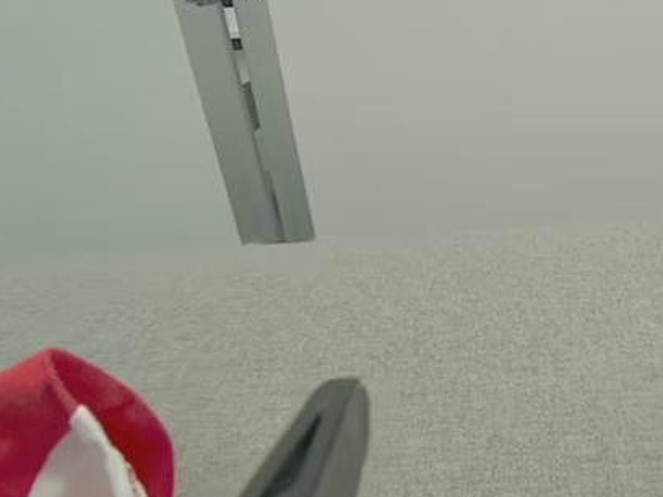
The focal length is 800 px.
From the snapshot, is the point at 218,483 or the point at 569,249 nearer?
the point at 218,483

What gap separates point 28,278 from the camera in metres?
0.510

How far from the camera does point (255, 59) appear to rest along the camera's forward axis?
772 millimetres

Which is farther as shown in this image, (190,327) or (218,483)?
(190,327)

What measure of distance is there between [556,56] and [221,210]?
36.0 centimetres

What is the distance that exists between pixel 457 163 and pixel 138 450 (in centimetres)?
61.3

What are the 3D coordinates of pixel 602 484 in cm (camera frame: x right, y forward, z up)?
(9.3, 26.2, -8.2)

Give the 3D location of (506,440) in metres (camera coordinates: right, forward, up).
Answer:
(0.065, 0.292, -0.072)

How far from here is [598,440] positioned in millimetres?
282

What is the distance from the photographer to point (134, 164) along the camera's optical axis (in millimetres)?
842

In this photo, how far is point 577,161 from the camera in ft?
2.465

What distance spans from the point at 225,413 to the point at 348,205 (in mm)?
494

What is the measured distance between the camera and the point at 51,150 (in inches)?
33.56

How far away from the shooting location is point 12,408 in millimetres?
183

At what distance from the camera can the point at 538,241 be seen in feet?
1.521

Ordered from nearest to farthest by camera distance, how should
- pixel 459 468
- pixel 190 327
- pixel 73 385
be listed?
pixel 73 385, pixel 459 468, pixel 190 327

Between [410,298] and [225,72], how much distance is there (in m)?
0.441

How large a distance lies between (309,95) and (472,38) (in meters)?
0.158

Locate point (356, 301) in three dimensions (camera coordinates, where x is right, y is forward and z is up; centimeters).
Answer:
(1.3, 41.4, -2.7)

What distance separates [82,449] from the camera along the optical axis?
18.3cm

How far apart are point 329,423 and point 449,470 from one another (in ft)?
0.641

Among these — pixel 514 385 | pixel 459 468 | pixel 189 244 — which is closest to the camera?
pixel 459 468
